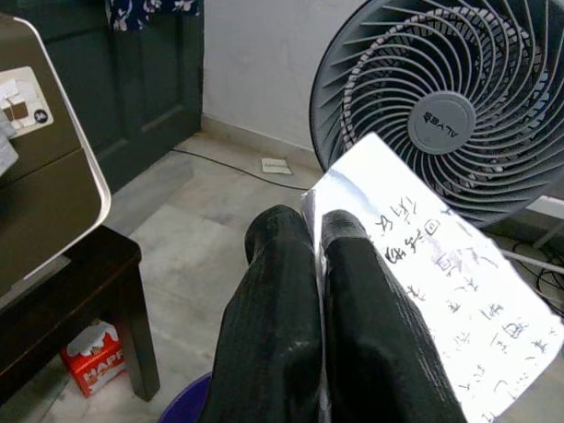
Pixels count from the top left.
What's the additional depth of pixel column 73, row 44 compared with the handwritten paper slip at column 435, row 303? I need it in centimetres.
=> 79
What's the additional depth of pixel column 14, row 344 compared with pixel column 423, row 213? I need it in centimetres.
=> 28
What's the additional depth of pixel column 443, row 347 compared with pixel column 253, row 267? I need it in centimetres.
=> 3
